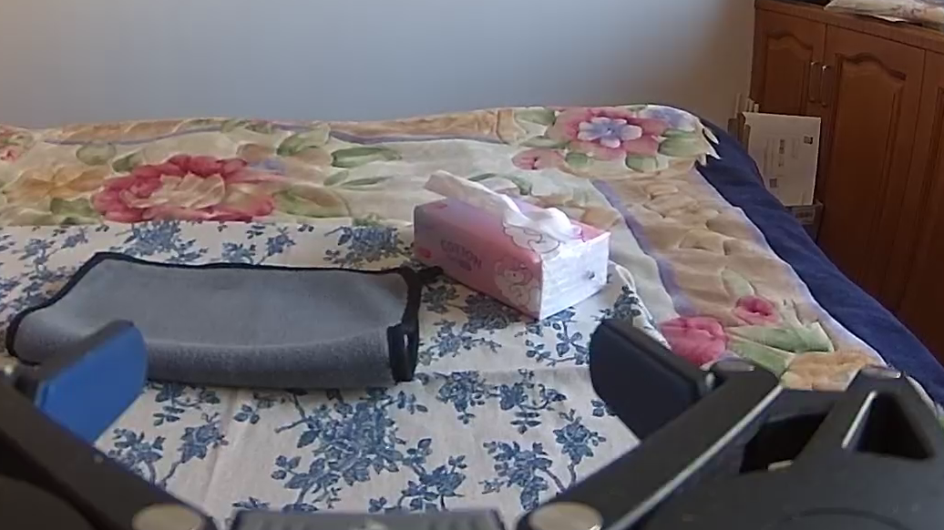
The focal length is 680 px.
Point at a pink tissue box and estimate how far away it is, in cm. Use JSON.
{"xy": [541, 274], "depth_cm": 49.5}
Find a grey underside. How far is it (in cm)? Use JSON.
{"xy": [218, 327], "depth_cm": 49.0}
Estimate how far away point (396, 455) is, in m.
0.362
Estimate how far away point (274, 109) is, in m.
1.887
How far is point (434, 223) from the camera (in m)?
0.590
